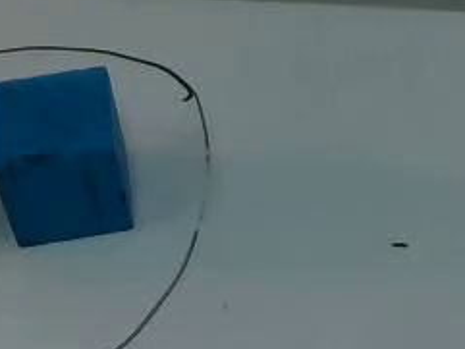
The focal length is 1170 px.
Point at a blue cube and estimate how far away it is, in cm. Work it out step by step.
Location: (56, 137)
Edges: (44, 76), (71, 238)
Span in pixels = sqrt((71 - 44)**2 + (238 - 76)**2) = 164 px
Actual span ~ 6.8 cm
Distance = focal length * actual span / span in pixels = 1170 * 6.8 / 164 = 48.5 cm
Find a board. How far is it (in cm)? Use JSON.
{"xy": [369, 344], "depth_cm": 45.9}
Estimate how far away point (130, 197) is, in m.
0.51
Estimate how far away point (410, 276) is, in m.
0.48
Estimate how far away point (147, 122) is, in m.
0.55
